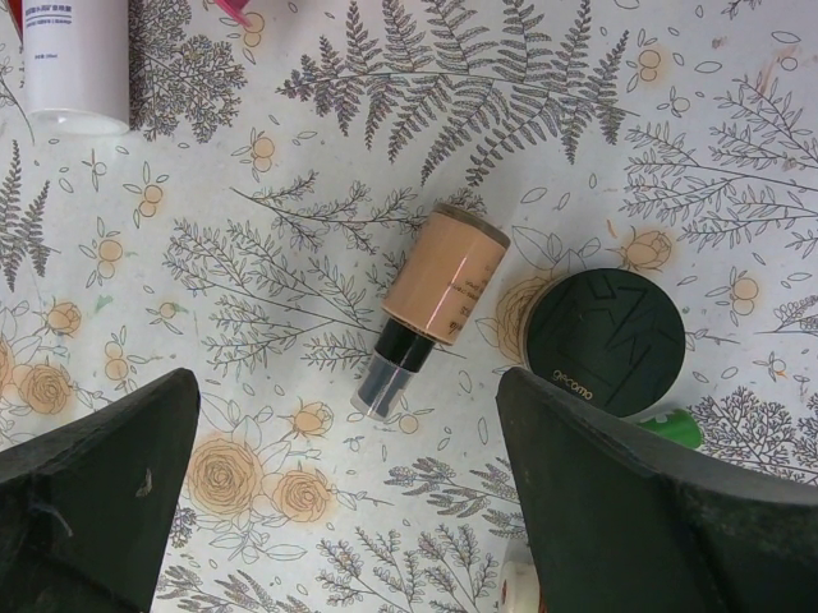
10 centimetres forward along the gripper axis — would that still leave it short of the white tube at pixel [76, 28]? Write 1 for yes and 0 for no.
1
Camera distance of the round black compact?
roughly 22.4 centimetres
